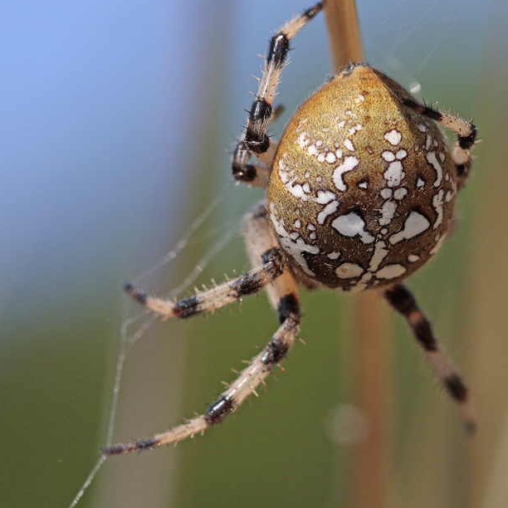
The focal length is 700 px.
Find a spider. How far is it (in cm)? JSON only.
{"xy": [333, 212], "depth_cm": 3.9}
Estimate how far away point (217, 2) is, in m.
0.05
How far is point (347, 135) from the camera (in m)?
0.04
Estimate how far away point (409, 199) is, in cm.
3.9
